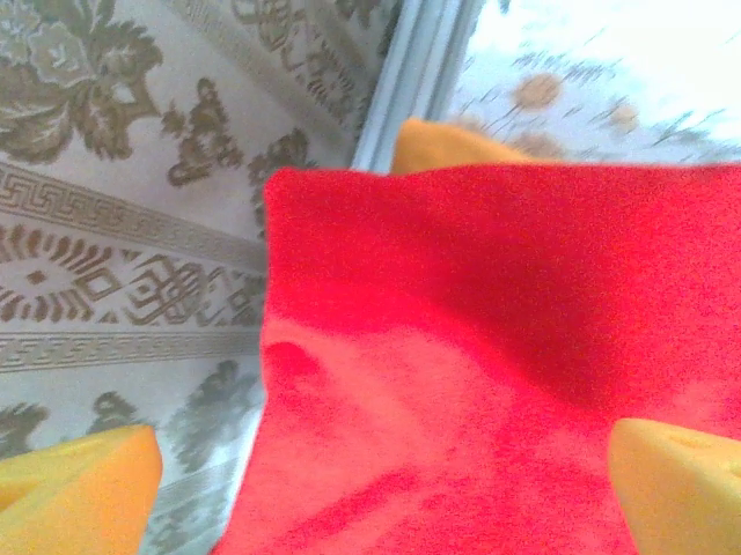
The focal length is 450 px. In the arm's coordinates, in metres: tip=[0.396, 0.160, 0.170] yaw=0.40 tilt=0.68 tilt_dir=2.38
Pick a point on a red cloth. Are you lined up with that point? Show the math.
Red cloth: pixel (469, 320)
Where the gripper would land if it went straight down: (445, 403)
Gap right in the picture ≈ 0.009 m
Gap up in the picture ≈ 0.030 m
Picture right, in the arm's axes = (cos(yaw), sin(yaw)) = (cos(0.40), sin(0.40)) = (0.921, 0.389)
Picture up, in the arm's axes = (-sin(yaw), cos(yaw)) = (-0.389, 0.921)
Move = gap right · picture right + gap up · picture up = 0.009 · (0.921, 0.389) + 0.030 · (-0.389, 0.921) = (-0.003, 0.031) m
Target = tip + move = (0.396, 0.160) + (-0.003, 0.031) = (0.393, 0.191) m
Distance to move = √((-0.003)² + 0.031²) = 0.031 m
Lined up (within 0.02 m)? 0.031 ≥ 0.02, so no
